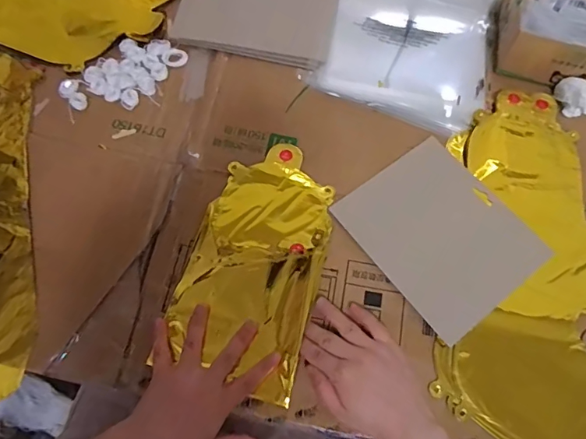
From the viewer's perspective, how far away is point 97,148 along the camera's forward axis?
52.9 cm

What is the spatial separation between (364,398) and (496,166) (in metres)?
0.307

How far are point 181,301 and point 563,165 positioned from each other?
46.4cm

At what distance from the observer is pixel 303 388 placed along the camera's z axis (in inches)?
17.46

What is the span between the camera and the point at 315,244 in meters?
0.479

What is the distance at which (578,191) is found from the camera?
520mm

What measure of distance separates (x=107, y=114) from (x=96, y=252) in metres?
0.173

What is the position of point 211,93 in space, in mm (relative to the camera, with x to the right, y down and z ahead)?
(-100, -157, 567)

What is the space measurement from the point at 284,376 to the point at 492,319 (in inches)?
8.78

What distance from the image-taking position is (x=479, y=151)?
21.23 inches

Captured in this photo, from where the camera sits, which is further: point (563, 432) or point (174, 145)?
point (174, 145)

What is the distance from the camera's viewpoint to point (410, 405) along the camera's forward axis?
0.395m

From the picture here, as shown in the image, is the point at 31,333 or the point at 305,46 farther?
the point at 305,46

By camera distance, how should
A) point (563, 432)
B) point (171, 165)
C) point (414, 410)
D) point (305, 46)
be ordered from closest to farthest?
point (414, 410) < point (563, 432) < point (171, 165) < point (305, 46)

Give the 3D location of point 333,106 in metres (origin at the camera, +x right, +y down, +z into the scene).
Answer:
(0.050, -0.141, 0.566)

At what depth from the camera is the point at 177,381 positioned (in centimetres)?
43.5

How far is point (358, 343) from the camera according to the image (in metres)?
0.431

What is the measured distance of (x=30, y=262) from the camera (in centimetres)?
48.0

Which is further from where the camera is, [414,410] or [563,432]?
[563,432]

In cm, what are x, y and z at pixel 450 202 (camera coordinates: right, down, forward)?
(18.2, -1.9, 52.1)

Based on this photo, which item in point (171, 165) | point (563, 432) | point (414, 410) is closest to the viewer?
point (414, 410)

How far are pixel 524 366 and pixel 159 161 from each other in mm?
451

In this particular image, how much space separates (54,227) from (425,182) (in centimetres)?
41.2
